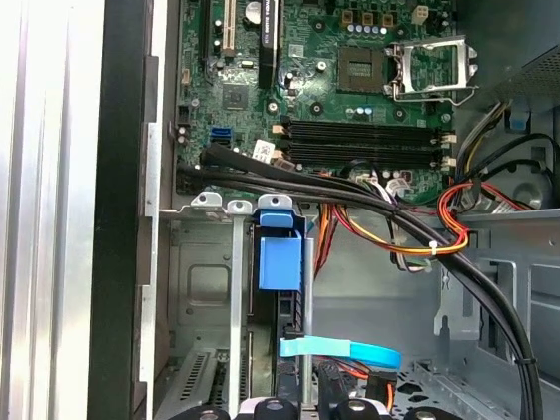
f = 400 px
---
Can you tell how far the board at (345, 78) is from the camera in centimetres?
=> 35.3
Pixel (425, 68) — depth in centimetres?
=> 35.9
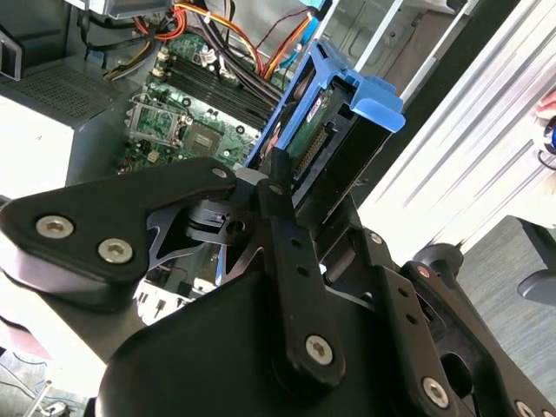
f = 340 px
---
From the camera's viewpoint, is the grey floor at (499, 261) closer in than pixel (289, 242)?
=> nope
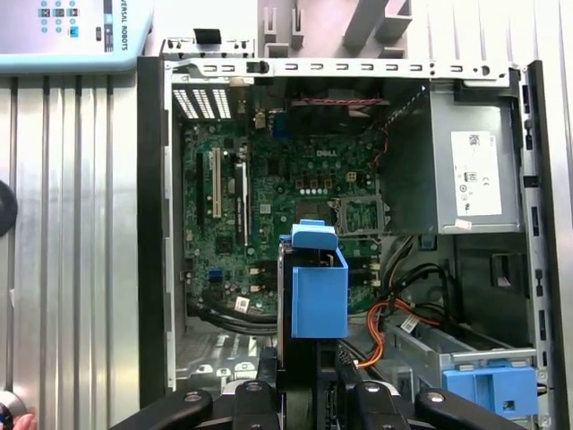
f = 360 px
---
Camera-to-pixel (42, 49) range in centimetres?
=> 43.0
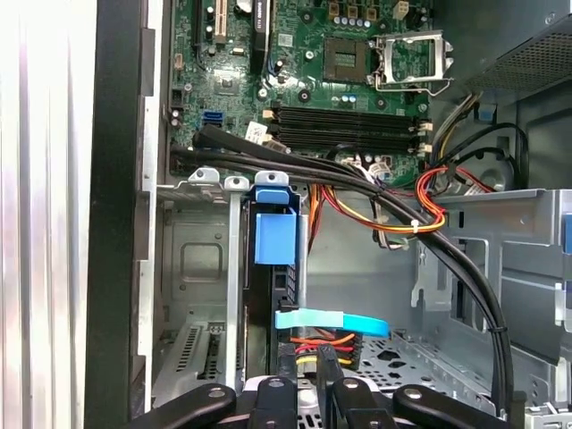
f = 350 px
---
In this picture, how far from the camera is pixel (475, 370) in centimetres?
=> 28.1
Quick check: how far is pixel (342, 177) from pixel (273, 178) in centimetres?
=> 10.0
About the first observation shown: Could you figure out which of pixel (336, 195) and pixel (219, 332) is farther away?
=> pixel (219, 332)
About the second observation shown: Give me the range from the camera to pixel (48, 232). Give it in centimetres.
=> 6.5
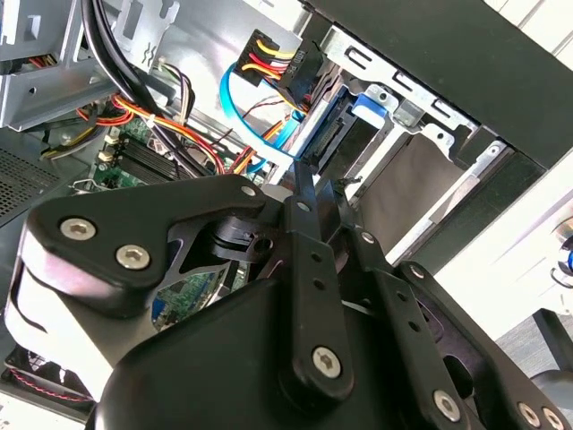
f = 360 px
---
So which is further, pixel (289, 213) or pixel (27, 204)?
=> pixel (27, 204)
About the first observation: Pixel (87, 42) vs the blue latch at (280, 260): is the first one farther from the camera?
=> yep
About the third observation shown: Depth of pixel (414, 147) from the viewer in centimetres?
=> 36.2
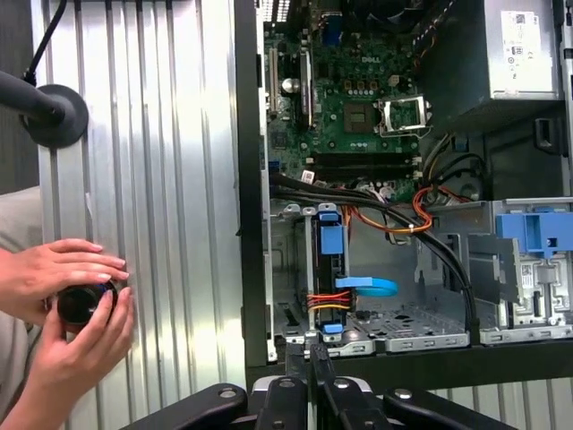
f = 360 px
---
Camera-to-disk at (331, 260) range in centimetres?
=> 34.2
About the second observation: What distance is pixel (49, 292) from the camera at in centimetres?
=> 6.5
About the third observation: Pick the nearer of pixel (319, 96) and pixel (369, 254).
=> pixel (319, 96)
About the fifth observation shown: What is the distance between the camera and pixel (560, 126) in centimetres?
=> 15.7
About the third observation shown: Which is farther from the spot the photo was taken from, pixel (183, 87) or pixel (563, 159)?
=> pixel (563, 159)
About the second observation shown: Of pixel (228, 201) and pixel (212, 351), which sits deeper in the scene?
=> pixel (228, 201)
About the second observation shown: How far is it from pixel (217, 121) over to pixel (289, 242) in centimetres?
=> 37.8
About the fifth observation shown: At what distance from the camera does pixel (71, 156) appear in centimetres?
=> 37.6
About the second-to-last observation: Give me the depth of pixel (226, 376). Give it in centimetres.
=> 6.0
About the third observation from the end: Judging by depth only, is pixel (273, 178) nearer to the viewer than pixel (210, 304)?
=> yep
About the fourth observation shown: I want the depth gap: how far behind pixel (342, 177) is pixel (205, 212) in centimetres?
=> 6.2
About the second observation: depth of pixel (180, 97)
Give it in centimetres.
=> 42.7
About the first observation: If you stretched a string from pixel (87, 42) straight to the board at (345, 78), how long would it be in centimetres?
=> 23.4
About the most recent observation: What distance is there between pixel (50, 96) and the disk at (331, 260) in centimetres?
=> 41.5
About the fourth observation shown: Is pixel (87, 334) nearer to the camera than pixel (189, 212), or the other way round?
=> pixel (87, 334)
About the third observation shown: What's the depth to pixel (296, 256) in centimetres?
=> 13.5
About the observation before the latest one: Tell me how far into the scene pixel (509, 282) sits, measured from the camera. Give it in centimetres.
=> 41.6
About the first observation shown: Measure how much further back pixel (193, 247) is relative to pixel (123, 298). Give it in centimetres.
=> 17.4
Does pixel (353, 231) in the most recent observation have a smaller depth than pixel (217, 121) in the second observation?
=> nope
